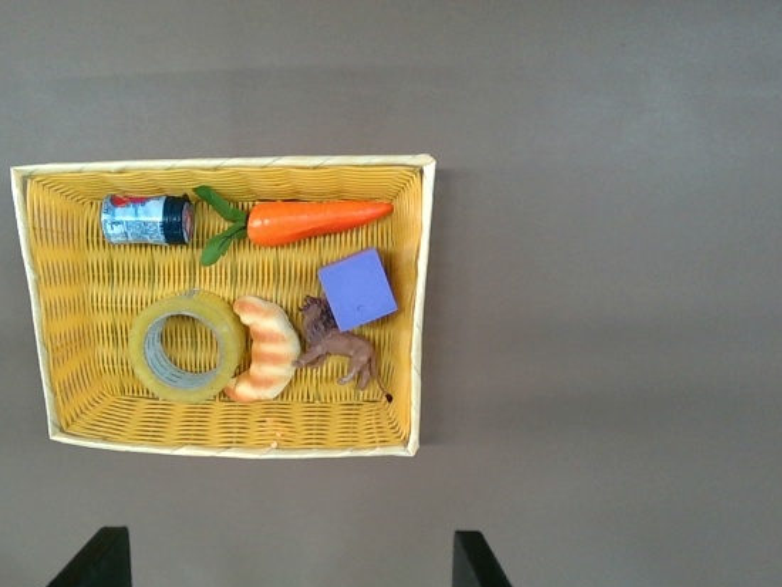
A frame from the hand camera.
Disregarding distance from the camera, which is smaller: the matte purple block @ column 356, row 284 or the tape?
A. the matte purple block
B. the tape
A.
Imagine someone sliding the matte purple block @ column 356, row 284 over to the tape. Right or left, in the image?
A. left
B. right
A.
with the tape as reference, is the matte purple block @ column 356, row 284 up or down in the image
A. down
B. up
B.
